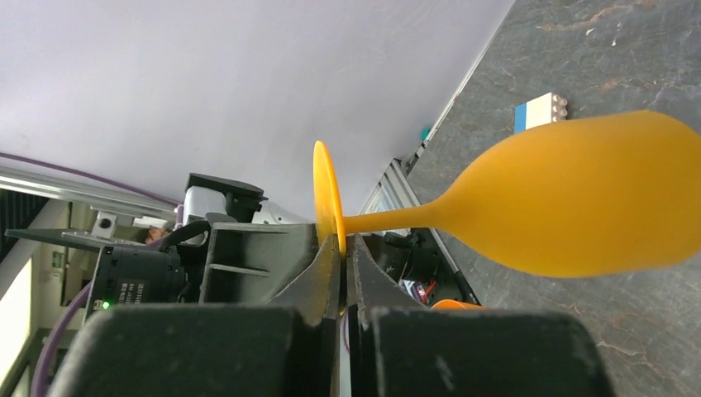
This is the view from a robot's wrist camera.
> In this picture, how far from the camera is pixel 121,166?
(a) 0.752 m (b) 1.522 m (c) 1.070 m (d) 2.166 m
a
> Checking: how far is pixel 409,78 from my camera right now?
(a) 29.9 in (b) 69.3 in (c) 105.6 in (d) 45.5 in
a
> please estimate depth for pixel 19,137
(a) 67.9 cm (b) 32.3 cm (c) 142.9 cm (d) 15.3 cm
a
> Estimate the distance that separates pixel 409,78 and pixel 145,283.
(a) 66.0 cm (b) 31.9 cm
a
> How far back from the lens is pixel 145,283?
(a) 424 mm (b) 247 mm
b
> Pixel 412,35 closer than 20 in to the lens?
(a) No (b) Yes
a
